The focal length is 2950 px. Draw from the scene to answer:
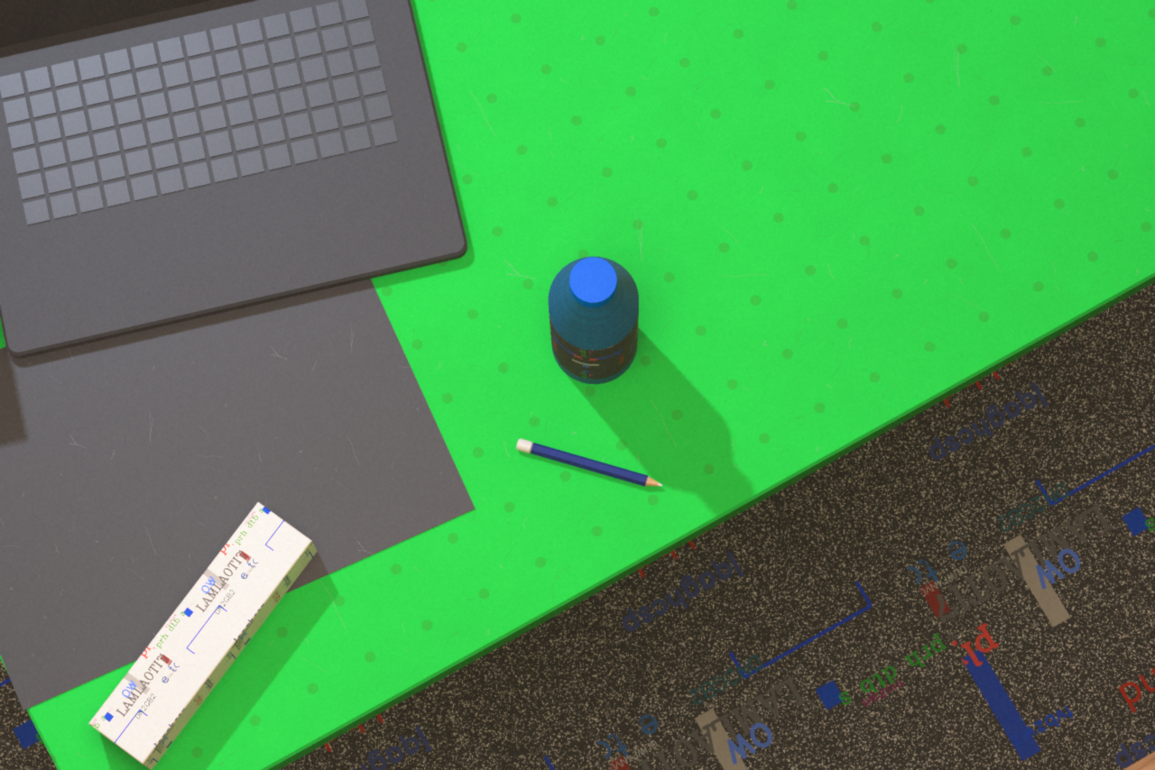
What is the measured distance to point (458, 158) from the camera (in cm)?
206.7

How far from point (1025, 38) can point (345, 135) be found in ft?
1.59

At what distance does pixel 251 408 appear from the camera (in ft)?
6.64

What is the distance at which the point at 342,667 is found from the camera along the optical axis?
1.98 metres

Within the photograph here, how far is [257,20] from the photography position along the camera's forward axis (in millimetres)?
2077

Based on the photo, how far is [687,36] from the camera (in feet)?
6.84

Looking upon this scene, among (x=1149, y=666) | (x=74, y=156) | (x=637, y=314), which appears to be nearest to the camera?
(x=637, y=314)

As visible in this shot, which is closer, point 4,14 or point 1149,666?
point 4,14

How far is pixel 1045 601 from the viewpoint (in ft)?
9.21

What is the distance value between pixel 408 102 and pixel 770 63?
25.6cm

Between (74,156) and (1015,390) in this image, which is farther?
(1015,390)

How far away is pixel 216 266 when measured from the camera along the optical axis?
6.681 feet

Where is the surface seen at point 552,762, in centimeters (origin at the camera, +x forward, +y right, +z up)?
(277.5, -2.3, -35.5)

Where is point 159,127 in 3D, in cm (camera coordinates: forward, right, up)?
(206.0, -29.2, 18.0)

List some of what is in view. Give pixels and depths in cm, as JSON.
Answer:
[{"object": "pencil", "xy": [586, 463], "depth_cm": 200.6}, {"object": "laptop", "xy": [208, 160], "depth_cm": 205.5}]

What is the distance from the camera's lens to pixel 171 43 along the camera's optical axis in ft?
6.80

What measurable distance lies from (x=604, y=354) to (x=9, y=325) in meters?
0.42

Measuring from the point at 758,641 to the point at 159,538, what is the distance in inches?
36.52
